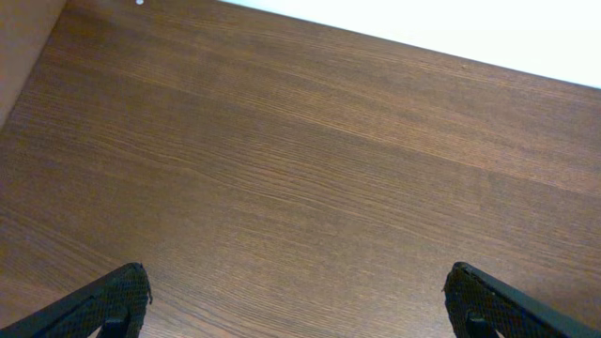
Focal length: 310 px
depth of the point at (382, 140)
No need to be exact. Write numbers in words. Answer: three hundred ninety-one millimetres
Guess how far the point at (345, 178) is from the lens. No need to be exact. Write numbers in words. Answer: three hundred eighty millimetres
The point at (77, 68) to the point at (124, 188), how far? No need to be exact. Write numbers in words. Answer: one hundred ninety-two millimetres
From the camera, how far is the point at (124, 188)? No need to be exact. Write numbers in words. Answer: three hundred eighty-one millimetres
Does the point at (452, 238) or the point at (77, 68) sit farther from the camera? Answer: the point at (77, 68)
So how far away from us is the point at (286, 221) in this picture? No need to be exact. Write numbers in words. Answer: three hundred sixty-nine millimetres
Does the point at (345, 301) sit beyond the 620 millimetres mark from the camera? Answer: no
